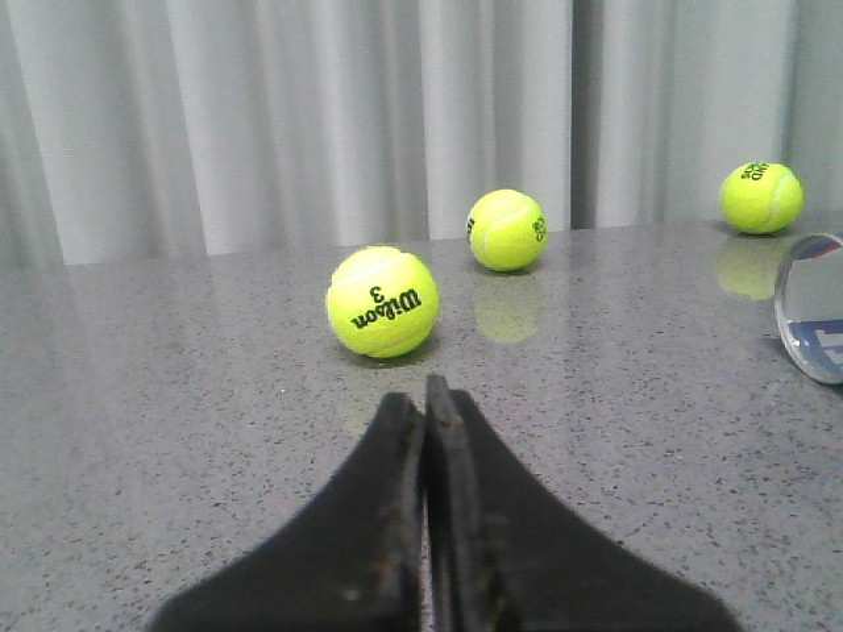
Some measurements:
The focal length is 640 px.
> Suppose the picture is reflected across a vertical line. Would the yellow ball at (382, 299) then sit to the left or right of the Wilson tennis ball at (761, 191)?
right
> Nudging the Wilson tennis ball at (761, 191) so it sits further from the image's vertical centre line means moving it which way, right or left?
right
